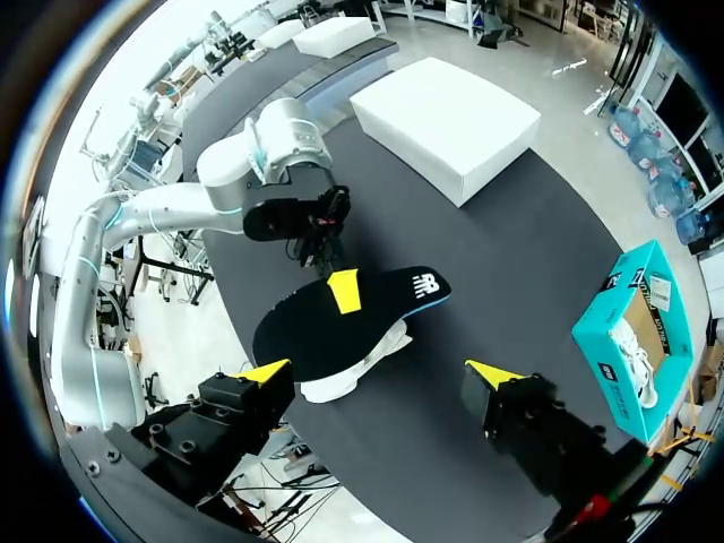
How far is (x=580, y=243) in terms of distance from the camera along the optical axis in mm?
423

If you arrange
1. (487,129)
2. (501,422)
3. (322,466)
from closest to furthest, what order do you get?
(501,422) < (487,129) < (322,466)

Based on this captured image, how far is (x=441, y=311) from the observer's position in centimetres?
48.4

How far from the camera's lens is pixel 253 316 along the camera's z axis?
0.594 m

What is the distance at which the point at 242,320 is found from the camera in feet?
1.977

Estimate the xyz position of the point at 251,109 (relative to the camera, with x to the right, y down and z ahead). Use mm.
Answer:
(-636, -846, 834)

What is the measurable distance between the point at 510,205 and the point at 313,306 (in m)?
0.503

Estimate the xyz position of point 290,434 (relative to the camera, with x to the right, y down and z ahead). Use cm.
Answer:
(-42.8, 75.3, 90.5)

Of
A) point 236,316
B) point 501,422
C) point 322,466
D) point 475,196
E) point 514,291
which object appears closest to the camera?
point 501,422

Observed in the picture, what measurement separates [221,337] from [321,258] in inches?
72.28

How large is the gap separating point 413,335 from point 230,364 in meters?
1.671

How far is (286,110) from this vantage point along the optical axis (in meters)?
0.284

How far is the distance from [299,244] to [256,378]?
0.727ft

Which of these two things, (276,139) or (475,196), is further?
(475,196)

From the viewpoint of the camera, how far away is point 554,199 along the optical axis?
45.6 centimetres

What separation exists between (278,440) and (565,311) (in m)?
1.178

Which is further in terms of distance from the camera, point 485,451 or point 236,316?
point 236,316

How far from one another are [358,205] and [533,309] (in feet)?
1.579

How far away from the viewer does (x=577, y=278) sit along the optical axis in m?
0.415

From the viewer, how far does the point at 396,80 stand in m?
0.457

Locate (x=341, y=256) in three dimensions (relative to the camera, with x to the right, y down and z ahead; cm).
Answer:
(-3.7, -2.2, 23.0)

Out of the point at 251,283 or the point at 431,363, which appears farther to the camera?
the point at 251,283

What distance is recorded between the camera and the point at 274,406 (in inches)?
3.18
